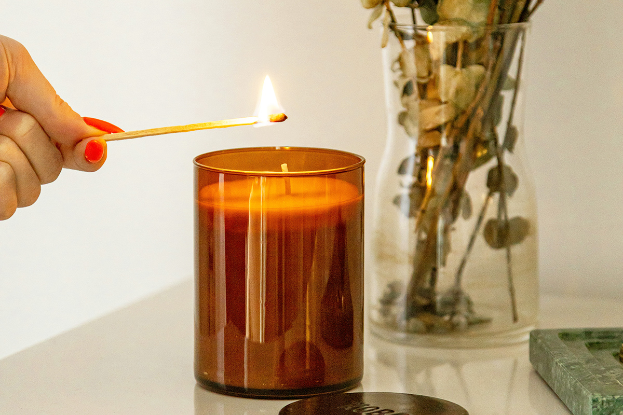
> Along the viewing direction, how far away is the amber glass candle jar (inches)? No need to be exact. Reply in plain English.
20 in or so.
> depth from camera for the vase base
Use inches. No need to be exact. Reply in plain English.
24 in, roughly.
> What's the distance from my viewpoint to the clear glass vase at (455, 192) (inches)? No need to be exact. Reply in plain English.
Around 24 in.
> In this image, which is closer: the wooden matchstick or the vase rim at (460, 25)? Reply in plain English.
It looks like the wooden matchstick is nearer.
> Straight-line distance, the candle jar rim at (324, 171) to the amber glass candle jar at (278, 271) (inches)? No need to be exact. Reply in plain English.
Roughly 2 in.
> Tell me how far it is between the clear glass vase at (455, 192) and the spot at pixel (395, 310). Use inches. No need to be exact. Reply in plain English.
That's roughly 3 in.
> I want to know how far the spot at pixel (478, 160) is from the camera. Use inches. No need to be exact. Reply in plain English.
It's about 24 in away.
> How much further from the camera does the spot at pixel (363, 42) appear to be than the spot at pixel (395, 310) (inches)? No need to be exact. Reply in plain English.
Roughly 6 in farther from the camera.
